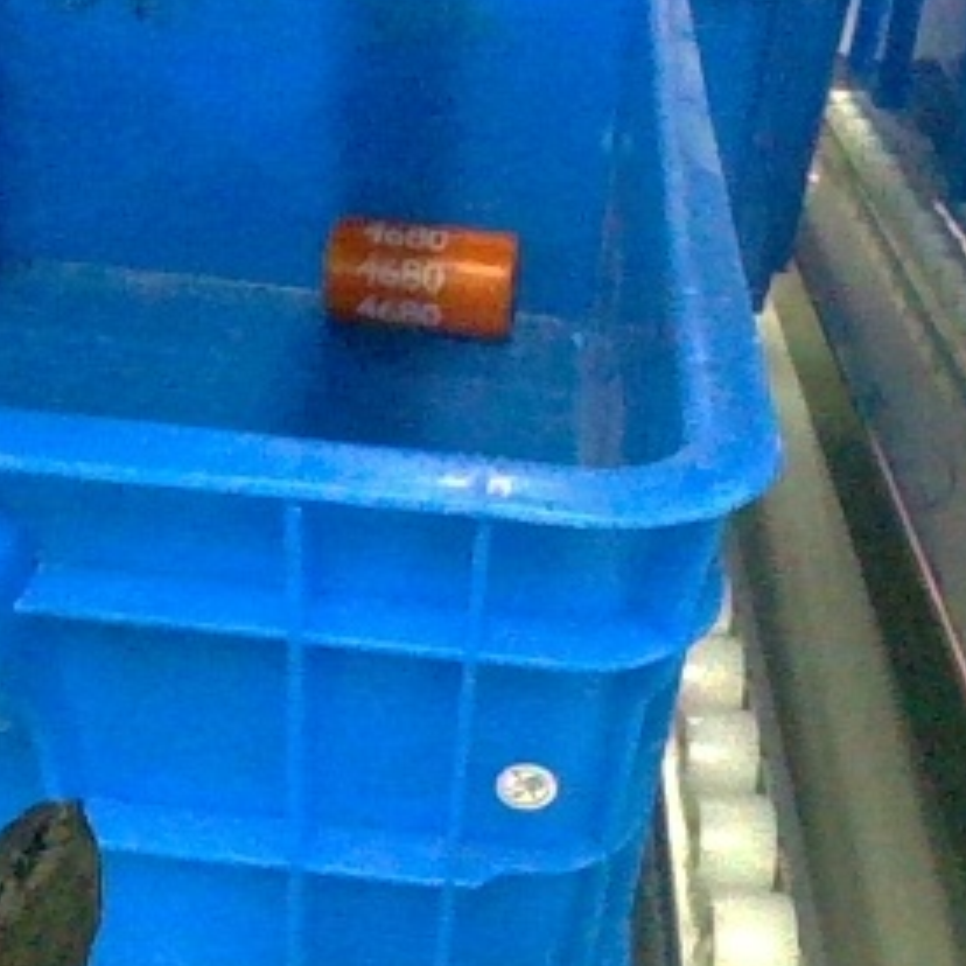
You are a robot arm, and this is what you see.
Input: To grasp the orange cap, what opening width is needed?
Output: roughly 4.5 centimetres
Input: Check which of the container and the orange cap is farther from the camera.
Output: the orange cap
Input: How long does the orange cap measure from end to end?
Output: roughly 8.0 centimetres
